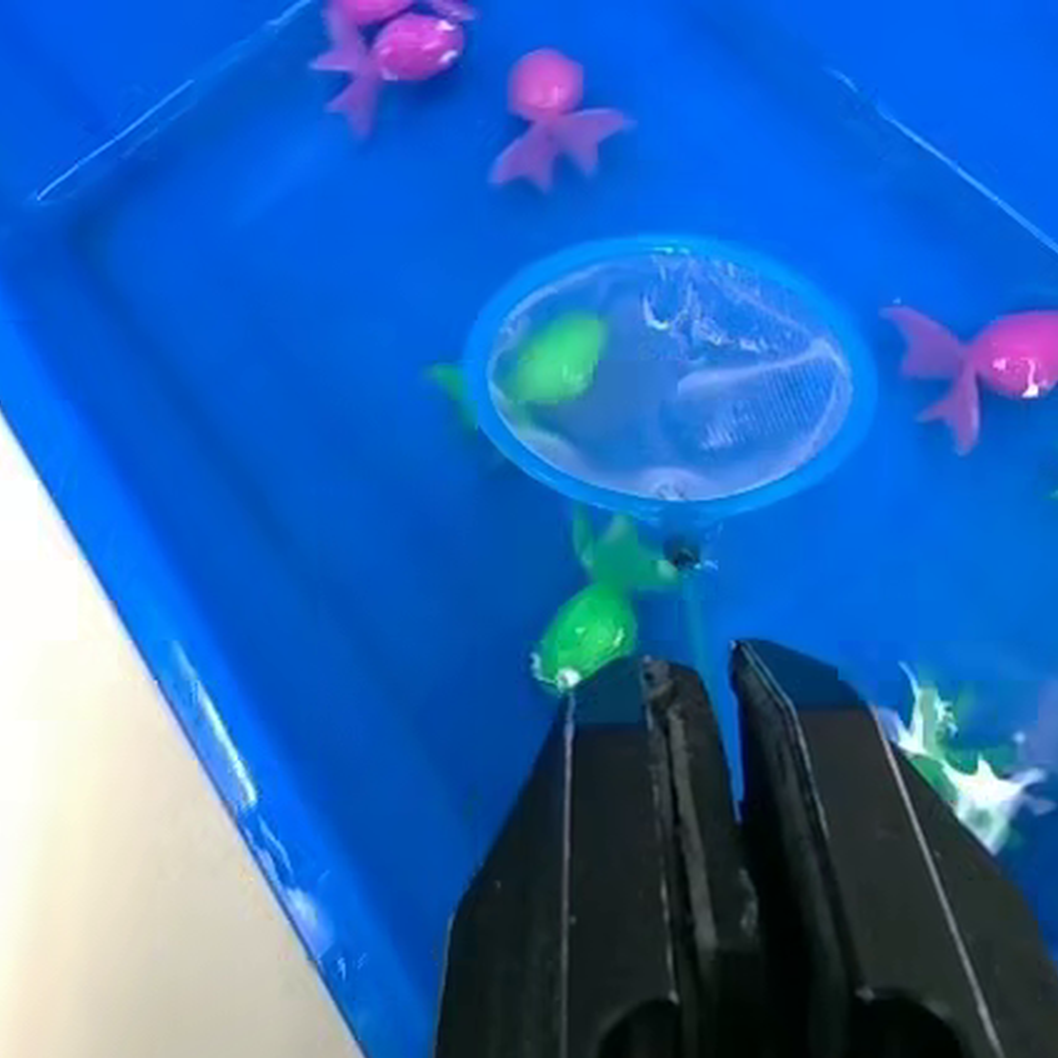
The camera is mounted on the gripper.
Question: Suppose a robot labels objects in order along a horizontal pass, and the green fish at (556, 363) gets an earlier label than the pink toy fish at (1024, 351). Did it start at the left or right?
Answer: left

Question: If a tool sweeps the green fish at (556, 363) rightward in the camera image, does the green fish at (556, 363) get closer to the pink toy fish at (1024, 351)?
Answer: yes

